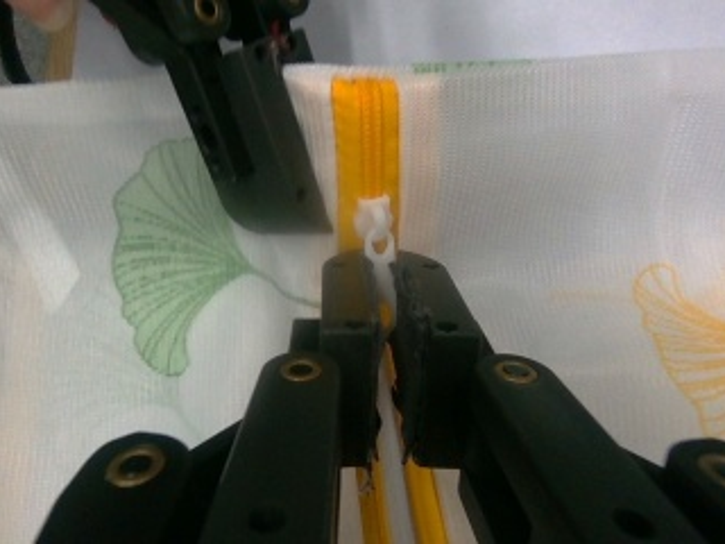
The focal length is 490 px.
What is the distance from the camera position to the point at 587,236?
11.8cm

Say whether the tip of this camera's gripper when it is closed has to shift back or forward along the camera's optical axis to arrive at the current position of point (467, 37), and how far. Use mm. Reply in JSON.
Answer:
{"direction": "forward", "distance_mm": 53}

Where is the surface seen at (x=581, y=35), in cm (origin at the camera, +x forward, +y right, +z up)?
(16.7, 7.2, 7.8)

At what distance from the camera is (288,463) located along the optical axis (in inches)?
2.04

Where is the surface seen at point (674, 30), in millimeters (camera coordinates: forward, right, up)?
(169, 103, 80)

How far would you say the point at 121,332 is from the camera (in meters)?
0.113

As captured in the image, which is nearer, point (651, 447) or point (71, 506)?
point (71, 506)

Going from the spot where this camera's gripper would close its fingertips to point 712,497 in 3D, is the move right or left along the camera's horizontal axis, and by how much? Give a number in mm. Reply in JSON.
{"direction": "right", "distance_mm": 34}

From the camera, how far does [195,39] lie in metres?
0.083

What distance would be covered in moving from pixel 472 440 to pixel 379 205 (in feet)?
0.153

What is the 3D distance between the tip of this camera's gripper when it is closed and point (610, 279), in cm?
5.6

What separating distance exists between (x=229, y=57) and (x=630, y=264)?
0.099 m

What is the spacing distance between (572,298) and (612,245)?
0.018 meters

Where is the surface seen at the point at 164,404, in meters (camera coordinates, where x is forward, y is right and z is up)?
(0.121, -0.050, -0.034)

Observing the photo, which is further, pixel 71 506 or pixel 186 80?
pixel 186 80

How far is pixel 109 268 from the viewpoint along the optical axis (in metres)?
0.117

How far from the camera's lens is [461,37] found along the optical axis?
16.5 centimetres

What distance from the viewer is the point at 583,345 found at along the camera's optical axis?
0.367 feet

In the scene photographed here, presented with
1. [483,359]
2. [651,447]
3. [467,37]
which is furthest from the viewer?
[467,37]

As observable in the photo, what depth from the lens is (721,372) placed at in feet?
0.428

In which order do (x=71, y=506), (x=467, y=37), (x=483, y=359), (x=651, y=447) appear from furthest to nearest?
1. (x=467, y=37)
2. (x=651, y=447)
3. (x=483, y=359)
4. (x=71, y=506)

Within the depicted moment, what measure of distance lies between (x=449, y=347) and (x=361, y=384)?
0.047ft

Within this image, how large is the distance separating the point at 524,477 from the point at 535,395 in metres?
0.012

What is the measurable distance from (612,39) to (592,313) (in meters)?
0.106

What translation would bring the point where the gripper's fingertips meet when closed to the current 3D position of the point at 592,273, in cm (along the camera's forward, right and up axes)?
(0.3, 5.1, 0.6)

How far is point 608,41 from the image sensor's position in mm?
167

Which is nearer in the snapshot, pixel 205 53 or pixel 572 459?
pixel 572 459
